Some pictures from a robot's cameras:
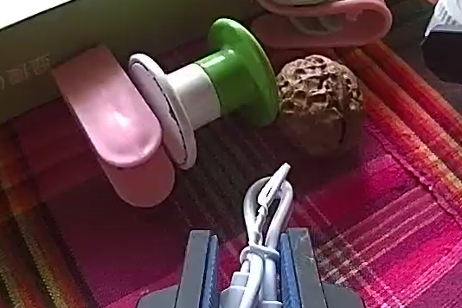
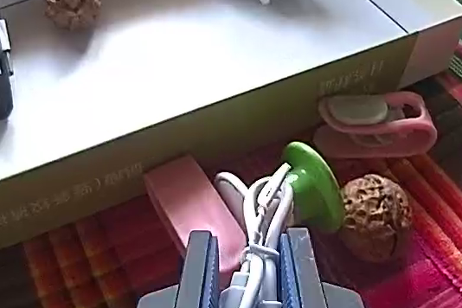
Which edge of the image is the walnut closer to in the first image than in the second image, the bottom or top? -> Top.
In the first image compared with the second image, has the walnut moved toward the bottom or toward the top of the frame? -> Toward the top.
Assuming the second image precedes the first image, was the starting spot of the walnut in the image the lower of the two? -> Yes.
